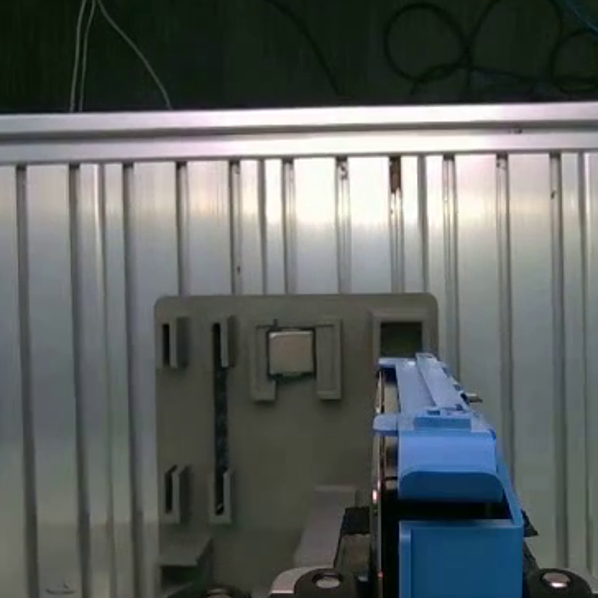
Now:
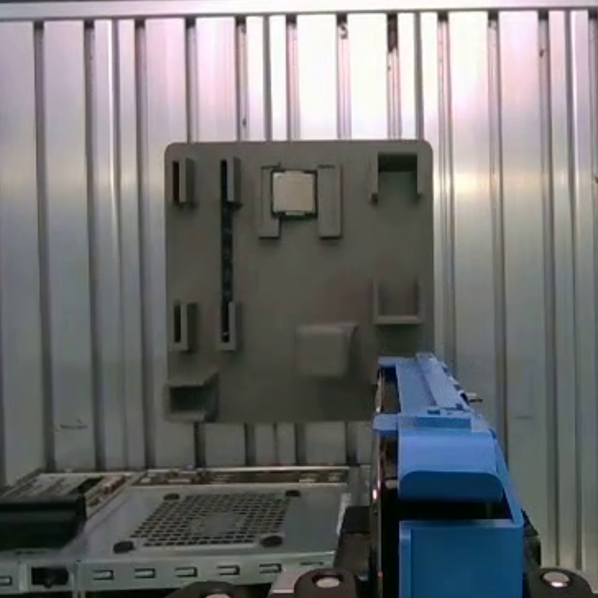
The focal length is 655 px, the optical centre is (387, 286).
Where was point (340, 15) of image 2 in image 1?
[340, 158]
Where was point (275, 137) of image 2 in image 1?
[271, 289]
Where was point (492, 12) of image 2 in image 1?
[500, 153]
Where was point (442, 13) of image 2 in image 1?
[448, 155]
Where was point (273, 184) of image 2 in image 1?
[269, 344]
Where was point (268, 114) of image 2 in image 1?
[264, 263]
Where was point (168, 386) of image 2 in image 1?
[159, 563]
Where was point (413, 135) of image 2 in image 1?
[417, 288]
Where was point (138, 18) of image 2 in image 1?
[126, 162]
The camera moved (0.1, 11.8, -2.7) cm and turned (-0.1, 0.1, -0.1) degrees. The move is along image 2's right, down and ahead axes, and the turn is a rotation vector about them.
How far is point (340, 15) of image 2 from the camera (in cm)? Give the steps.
Match in image 1: (340, 158)
Lens distortion: small
With the camera's turn undone = (340, 158) rotated by (0.1, -0.1, 0.1) degrees = (339, 157)
Disparity in y = 157 - 15 = 142 px
Pixels from centre = 157 - 286 = -129 px
Depth = (focal length * move down - pixels from centre * move ahead) / disparity = (655 * 11.8 - (-129) * (-2.7)) / 142 = (7729 - 348.3) / 142 = 7380.7 / 142 = 52.0 cm
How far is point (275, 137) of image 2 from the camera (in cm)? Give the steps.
Match in image 1: (271, 289)
Lens distortion: small
With the camera's turn undone = (271, 289) rotated by (0.1, -0.1, 0.1) degrees = (270, 288)
Disparity in y = 288 - 137 = 151 px
Pixels from centre = 288 - 286 = 2 px
Depth = (focal length * move down - pixels from centre * move ahead) / disparity = (655 * 11.8 - 2 * (-2.7)) / 151 = (7729 - (-5.4)) / 151 = 7734.4 / 151 = 51.2 cm
